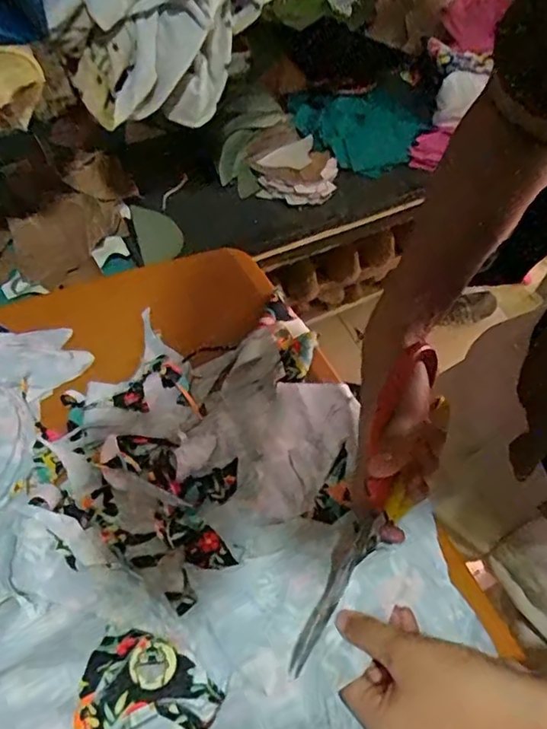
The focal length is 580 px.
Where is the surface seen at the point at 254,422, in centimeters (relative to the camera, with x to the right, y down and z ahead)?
(-1.5, 4.6, 45.3)

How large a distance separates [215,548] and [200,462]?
2.56 inches

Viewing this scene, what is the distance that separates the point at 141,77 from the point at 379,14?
2.027 ft

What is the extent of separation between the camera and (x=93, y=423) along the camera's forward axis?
45.6 cm

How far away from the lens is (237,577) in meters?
0.385

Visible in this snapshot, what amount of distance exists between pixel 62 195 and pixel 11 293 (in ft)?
0.419

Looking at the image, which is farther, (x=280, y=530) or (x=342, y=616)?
(x=280, y=530)

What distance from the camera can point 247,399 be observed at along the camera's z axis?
0.463m

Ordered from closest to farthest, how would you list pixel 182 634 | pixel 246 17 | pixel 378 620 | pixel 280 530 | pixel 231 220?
pixel 378 620 → pixel 182 634 → pixel 280 530 → pixel 246 17 → pixel 231 220

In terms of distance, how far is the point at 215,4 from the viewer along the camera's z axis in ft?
1.572

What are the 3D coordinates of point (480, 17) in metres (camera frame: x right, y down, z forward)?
(0.345, -0.579, 0.967)

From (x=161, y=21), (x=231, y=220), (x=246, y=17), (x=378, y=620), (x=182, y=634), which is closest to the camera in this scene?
(x=378, y=620)

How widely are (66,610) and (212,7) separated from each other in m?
0.474

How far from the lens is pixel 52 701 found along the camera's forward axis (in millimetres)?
336

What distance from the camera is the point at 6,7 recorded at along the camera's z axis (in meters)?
0.555

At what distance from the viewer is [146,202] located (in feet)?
2.354

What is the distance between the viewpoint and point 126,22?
1.541 ft

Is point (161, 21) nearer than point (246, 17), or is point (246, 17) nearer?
point (161, 21)

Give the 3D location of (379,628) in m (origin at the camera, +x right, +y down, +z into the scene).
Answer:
(0.060, 0.148, 0.325)

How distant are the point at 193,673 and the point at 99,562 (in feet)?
0.310

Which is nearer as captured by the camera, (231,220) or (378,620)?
(378,620)

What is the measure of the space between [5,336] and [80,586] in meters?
0.232

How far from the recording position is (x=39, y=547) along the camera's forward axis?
383mm
